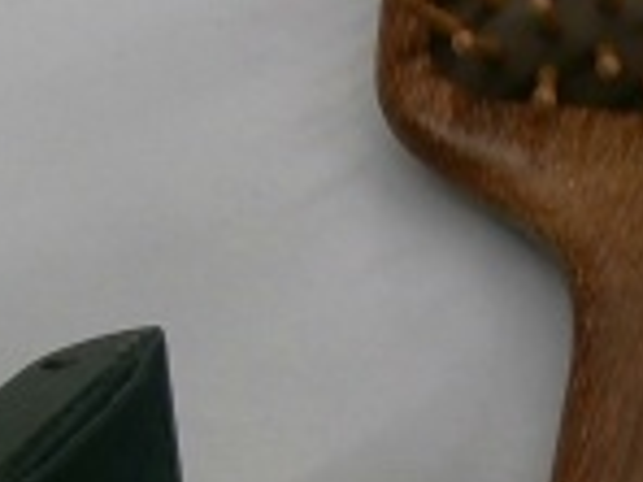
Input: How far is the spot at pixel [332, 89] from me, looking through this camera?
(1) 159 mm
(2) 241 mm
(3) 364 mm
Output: 1
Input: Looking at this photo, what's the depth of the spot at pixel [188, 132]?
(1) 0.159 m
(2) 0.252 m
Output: 1
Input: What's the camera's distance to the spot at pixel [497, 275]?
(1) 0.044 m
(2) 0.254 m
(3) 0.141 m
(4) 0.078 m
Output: 3
